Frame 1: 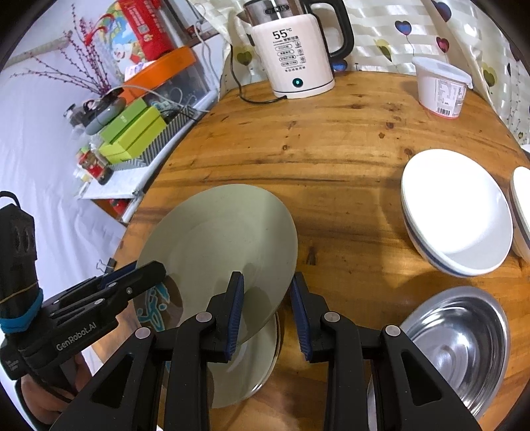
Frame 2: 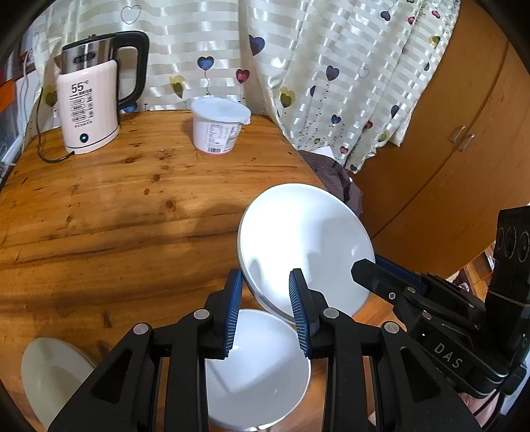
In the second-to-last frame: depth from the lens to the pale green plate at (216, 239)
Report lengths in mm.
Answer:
about 167 millimetres
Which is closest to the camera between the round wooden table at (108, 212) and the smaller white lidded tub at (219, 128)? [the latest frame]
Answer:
the round wooden table
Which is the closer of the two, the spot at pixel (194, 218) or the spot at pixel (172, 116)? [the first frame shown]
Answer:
the spot at pixel (194, 218)
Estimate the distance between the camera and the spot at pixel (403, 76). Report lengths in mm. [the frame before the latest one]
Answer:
about 314 millimetres
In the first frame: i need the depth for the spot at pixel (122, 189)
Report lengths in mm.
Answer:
about 435 millimetres
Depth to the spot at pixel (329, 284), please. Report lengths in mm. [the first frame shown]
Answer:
about 164 millimetres
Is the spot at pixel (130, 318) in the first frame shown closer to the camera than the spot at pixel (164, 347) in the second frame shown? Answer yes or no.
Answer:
no
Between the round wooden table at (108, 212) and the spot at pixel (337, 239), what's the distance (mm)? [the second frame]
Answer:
about 299 millimetres
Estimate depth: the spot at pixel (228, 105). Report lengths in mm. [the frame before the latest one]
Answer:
about 448 millimetres
